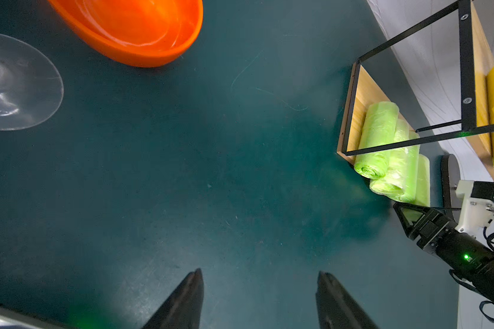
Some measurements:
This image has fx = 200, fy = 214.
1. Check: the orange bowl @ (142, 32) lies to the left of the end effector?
Yes
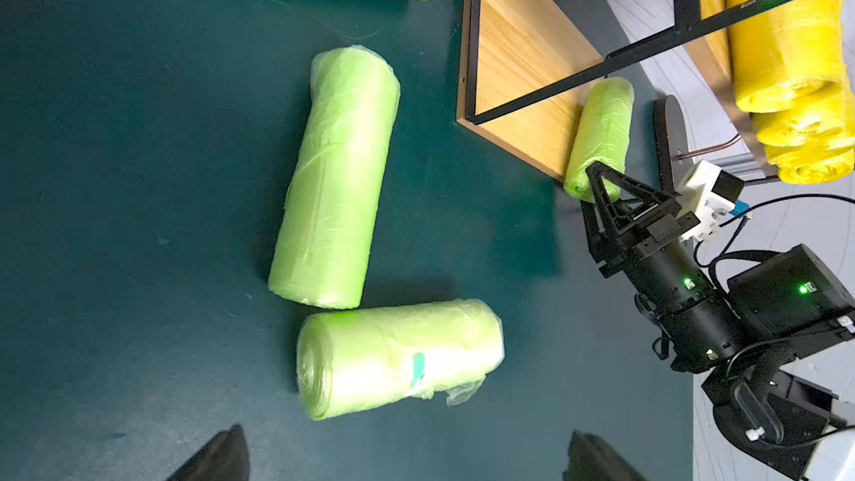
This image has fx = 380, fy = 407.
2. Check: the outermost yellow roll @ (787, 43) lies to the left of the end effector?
No
